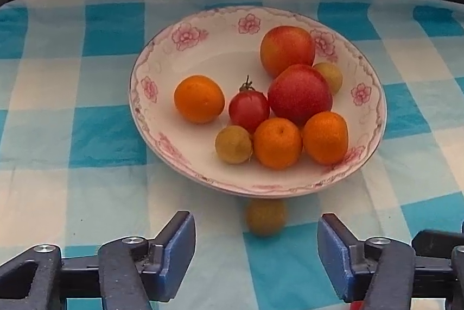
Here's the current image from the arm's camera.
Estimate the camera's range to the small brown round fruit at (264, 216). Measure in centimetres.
24.1 centimetres
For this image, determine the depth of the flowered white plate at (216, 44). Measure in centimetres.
33.7 centimetres
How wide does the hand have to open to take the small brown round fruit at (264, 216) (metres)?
0.025 metres
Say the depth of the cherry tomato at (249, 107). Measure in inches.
11.0 inches
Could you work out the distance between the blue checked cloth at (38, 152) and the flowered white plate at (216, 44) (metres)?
0.169 metres
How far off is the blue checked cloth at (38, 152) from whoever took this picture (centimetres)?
26.3 centimetres
